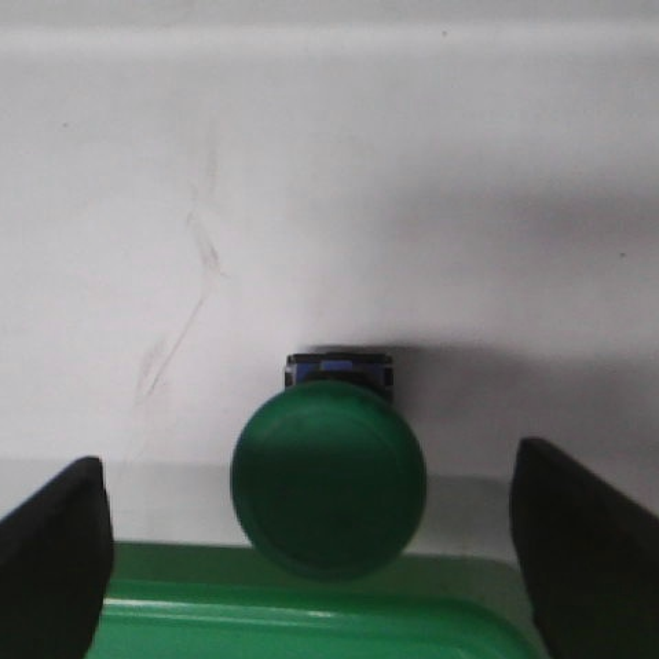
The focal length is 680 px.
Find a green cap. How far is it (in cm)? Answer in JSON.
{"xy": [330, 476], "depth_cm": 13.2}
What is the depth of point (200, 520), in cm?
21.0
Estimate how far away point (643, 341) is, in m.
0.201
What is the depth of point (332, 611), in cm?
18.2
